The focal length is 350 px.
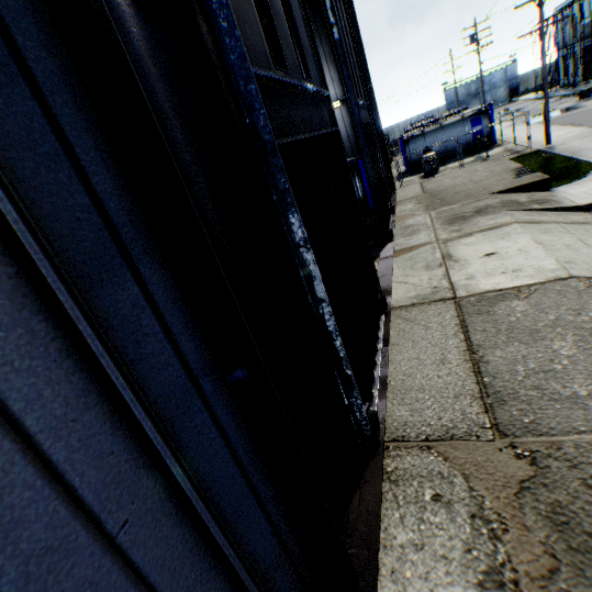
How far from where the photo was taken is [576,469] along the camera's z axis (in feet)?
13.4

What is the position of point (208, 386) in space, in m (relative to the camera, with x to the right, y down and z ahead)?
(-0.59, 0.61, 2.28)

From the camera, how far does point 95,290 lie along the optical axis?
64.9 inches

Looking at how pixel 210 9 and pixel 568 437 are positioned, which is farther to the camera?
pixel 568 437

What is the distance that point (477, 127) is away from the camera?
97.7 ft

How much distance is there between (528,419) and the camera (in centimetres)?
489

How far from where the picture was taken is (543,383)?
17.6ft

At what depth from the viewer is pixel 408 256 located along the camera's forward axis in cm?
1210

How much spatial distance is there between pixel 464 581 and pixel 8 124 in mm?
4945

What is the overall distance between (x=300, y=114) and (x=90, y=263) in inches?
179

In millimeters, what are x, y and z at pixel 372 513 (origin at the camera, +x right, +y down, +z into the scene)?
(941, 2701, 4251)

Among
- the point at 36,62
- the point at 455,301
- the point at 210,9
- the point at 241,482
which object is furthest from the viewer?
the point at 455,301

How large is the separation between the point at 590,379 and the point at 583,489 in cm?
192

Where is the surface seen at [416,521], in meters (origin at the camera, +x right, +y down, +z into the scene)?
(1.41, 2.66, 4.06)

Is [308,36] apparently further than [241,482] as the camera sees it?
Yes

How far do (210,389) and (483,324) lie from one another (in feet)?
21.4

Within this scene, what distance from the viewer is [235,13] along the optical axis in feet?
12.2

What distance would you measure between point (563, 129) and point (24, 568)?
109 ft

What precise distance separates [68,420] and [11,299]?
54cm

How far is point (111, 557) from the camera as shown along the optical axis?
4.66 feet

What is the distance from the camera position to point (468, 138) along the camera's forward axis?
99.3 feet

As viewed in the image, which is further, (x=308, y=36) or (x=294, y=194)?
(x=308, y=36)

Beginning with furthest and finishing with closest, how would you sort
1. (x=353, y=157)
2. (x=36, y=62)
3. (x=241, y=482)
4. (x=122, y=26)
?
(x=353, y=157) > (x=122, y=26) > (x=241, y=482) > (x=36, y=62)
